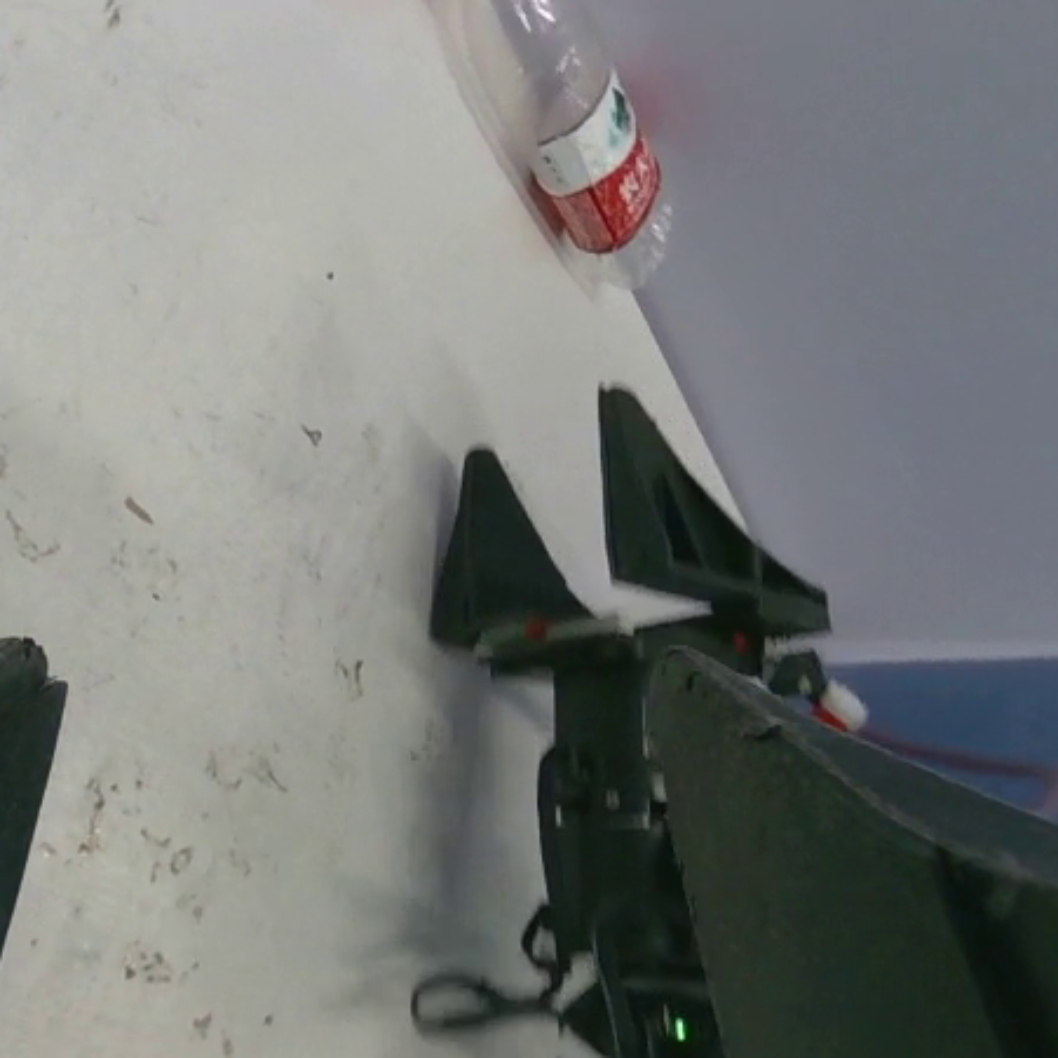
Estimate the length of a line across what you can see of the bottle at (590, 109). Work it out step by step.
True size: about 5.2 cm
Opposite edges: (532, 136), (626, 94)
Apparent size = sqrt((626 - 532)^2 + (136 - 94)^2) = 103 px
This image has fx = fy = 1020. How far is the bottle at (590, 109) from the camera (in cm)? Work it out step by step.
Depth = focal length * true size / apparent size = 1020 * 5.2 / 103 = 51.5 cm
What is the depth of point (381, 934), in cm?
41.0
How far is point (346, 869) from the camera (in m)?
0.394
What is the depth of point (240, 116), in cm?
35.9
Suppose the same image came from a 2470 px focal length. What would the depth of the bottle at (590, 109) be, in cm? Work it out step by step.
Depth = focal length * true size / apparent size = 2470 * 5.2 / 103 = 124.7 cm
